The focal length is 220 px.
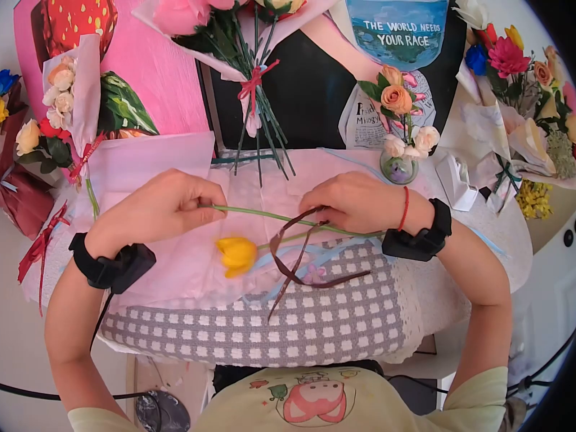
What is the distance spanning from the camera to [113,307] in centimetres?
21.8

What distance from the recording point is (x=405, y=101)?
23.9cm

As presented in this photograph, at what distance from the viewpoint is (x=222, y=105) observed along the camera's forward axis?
1.092ft

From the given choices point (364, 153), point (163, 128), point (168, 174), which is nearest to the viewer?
point (168, 174)

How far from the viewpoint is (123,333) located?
203 mm

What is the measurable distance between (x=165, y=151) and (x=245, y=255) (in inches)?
9.01

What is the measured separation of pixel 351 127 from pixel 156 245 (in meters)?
0.376

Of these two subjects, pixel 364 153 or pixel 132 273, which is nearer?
pixel 132 273

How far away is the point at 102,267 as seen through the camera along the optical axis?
142 mm

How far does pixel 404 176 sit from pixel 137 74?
0.483 meters

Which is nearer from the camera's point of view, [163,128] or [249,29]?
[249,29]

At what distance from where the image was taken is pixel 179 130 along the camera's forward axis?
12.72 inches

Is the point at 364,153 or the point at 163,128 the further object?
the point at 364,153

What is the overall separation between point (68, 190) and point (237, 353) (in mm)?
565

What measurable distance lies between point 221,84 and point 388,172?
32.5cm

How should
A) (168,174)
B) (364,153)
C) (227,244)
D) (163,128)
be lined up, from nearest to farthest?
(168,174)
(227,244)
(163,128)
(364,153)

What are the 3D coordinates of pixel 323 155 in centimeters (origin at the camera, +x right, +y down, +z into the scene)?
(6.5, -10.7, 38.1)

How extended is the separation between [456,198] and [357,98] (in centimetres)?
25.9

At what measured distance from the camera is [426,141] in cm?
26.9

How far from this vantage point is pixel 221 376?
1.225 feet

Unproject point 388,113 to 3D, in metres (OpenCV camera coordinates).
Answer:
(0.148, -0.144, 0.270)

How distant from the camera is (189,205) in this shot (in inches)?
8.05

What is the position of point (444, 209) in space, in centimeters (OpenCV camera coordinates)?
(17.3, -0.6, 19.9)
